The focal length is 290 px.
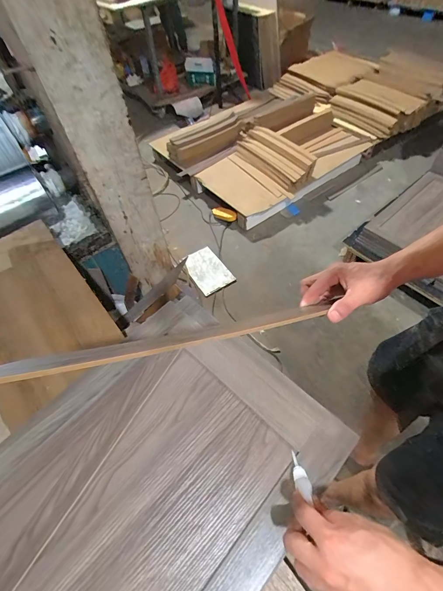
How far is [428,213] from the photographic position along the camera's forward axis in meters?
1.506

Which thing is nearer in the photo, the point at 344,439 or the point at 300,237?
the point at 344,439

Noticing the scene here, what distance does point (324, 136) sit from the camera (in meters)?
2.098

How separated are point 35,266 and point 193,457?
2.212 ft

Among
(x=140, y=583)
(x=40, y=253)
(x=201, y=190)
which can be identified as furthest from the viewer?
(x=201, y=190)

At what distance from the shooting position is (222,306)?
4.953 feet

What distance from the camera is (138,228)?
3.407ft

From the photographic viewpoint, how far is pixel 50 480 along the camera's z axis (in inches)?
16.20

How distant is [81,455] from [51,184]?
2.789 feet

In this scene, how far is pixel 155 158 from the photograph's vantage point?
2.266 metres

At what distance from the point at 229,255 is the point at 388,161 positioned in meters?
1.440

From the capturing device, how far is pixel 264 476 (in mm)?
399

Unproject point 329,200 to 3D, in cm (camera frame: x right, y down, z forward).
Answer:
(72.2, -63.7, 192.7)

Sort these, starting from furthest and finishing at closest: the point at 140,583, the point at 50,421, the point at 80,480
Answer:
1. the point at 50,421
2. the point at 80,480
3. the point at 140,583

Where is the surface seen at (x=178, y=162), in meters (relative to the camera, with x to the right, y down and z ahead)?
(-0.285, -0.886, 1.920)

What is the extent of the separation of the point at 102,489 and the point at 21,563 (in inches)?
4.57

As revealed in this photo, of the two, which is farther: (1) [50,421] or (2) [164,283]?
(2) [164,283]

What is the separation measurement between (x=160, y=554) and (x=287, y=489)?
0.587 feet

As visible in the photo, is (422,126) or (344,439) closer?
(344,439)

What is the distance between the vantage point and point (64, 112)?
691mm

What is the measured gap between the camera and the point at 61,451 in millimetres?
432

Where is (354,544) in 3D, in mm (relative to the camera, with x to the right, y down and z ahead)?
(129, 242, 278)

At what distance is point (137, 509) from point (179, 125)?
2.835 metres
